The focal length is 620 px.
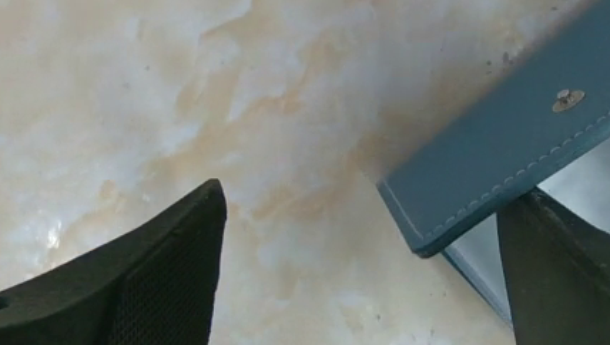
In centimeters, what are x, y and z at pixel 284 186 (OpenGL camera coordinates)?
(-0.6, -0.4, -20.2)

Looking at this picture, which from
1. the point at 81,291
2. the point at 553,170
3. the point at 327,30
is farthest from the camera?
the point at 327,30

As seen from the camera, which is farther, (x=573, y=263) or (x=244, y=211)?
(x=244, y=211)

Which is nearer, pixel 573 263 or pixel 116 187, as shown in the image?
pixel 573 263

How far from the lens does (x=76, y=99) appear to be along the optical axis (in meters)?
0.199

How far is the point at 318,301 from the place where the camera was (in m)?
0.206

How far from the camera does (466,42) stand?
19.6cm

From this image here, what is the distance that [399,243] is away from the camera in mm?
203

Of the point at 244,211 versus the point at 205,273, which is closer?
the point at 205,273

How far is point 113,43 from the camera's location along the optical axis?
19.8 centimetres

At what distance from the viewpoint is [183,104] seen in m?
0.199

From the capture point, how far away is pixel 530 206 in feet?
0.399

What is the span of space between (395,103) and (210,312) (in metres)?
0.096

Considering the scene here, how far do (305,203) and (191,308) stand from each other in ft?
0.283

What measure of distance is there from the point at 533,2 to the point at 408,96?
5.3cm

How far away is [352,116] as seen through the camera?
19.9 cm

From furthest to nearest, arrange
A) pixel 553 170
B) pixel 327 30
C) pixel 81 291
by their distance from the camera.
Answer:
1. pixel 327 30
2. pixel 553 170
3. pixel 81 291

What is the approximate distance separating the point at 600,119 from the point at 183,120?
126 millimetres

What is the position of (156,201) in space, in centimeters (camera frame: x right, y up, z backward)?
(-4.7, -0.9, -20.3)

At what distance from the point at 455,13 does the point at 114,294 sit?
149 millimetres

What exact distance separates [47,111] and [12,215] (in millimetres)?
34

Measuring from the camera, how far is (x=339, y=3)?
195 millimetres

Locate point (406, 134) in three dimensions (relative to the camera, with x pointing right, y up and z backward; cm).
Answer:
(3.3, 1.2, -19.9)
